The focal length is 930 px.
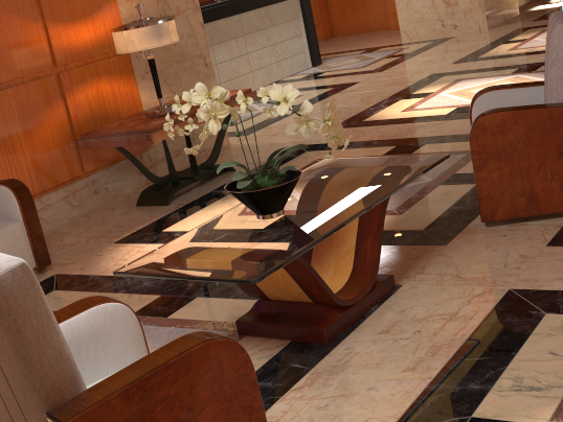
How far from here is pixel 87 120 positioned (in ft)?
22.5

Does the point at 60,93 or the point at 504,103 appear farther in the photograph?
the point at 60,93

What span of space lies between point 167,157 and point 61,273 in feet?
4.50

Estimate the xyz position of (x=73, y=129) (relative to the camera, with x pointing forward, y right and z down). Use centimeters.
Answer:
(676, -152, -60)

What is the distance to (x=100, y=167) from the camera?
23.0 feet

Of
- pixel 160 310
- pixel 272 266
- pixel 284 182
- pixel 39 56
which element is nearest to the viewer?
pixel 272 266

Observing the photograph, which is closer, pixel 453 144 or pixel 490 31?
pixel 453 144

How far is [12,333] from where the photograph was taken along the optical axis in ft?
7.39

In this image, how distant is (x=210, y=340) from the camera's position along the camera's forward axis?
249 cm

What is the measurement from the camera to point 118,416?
233 centimetres

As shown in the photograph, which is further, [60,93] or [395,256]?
[60,93]

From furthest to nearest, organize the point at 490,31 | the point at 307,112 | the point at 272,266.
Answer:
1. the point at 490,31
2. the point at 307,112
3. the point at 272,266

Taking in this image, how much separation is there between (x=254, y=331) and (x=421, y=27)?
32.3 feet

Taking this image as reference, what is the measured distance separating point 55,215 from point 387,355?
374 cm

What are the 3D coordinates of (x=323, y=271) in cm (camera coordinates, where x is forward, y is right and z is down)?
(422, 19, 27)

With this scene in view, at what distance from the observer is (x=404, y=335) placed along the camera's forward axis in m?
3.70

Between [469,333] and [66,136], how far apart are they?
157 inches

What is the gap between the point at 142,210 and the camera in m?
6.60

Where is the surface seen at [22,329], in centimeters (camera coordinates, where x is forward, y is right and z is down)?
(226, -63, 29)

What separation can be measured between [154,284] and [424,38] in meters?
9.05

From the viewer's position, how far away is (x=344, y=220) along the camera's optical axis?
144 inches

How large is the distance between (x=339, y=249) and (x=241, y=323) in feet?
1.87

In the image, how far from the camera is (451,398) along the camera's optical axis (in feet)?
10.3
